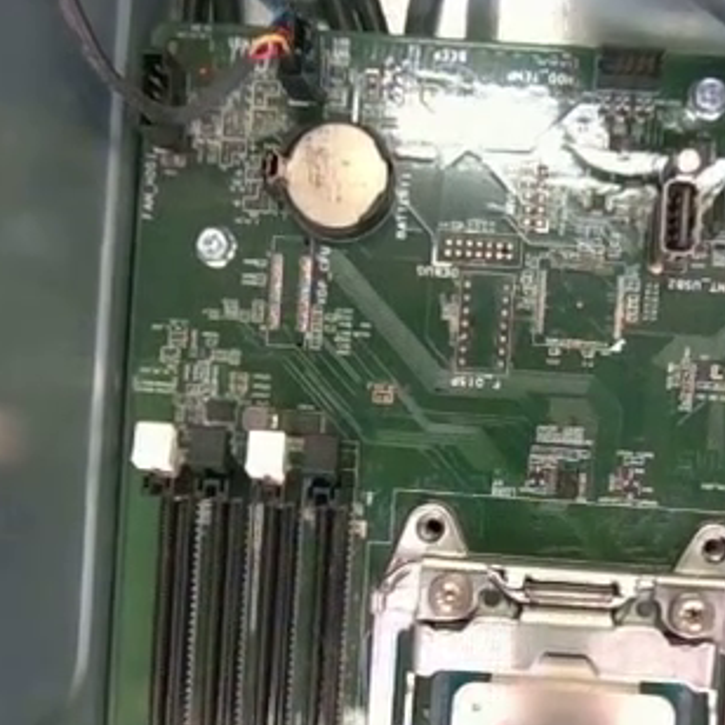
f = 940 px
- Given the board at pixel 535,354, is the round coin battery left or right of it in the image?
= left
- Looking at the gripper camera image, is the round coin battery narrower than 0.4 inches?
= No
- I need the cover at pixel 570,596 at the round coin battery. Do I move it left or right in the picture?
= left
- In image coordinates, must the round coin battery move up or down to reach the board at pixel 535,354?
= down
